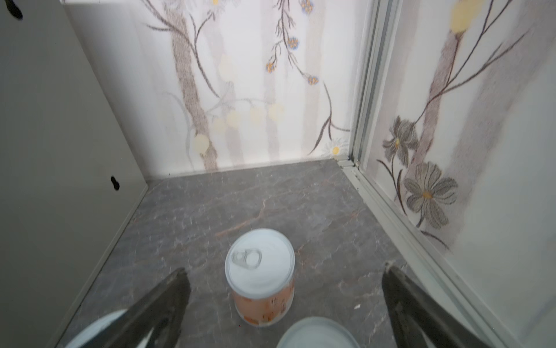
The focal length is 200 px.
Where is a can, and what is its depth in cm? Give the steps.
Position in the image: (261, 256)
Opposite edges: (226, 277), (293, 277)
Span in the image = 293 − 226 = 67 px
Physical span ≈ 6.8 cm
Distance = focal length × physical span ÷ span in the image = 200 × 6.8 ÷ 67 = 20.3 cm
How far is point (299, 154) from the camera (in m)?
0.531
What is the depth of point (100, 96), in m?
0.309
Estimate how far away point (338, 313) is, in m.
0.226
